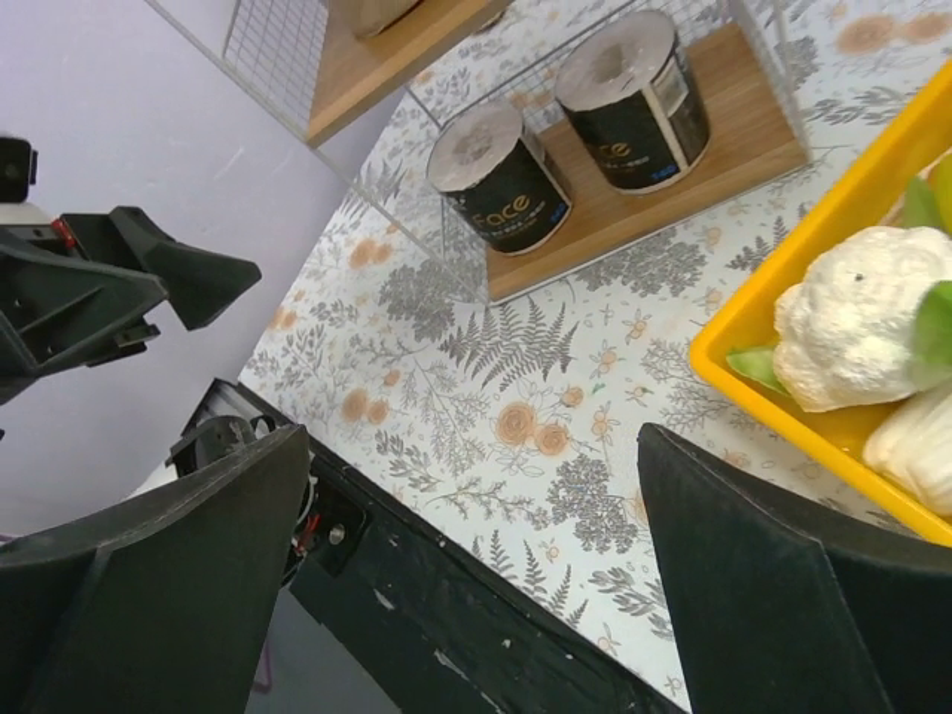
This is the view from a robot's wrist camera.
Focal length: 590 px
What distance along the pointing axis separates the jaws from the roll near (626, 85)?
13.9 inches

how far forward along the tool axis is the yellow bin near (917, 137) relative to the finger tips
10.3 inches

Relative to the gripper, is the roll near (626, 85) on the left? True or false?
False

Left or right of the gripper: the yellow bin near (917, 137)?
Right

